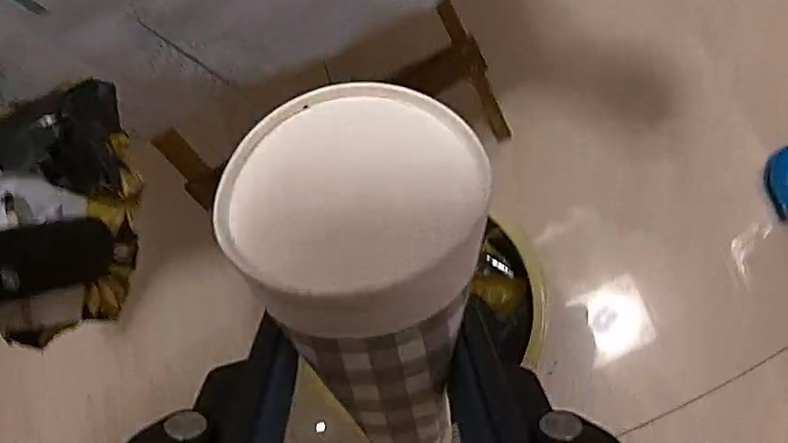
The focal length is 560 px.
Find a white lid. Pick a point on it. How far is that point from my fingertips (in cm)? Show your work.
Where the fingertips would meet: pixel (375, 328), depth: about 12.9 cm
White lid: pixel (350, 207), depth: about 8.1 cm
Ahead = object depth - fingertip depth = 8.1 - 12.9 = -4.8 cm
Right of the fingertips: about -0.4 cm
Down from the fingertips: about -3.2 cm
Distance = sqrt(ahead^2 + right^2 + down^2) = sqrt((-4.8)^2 + (-0.4)^2 + (-3.2)^2) = 5.8 cm
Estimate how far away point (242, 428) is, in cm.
7.9
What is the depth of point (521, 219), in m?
0.702
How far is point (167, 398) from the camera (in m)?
0.821
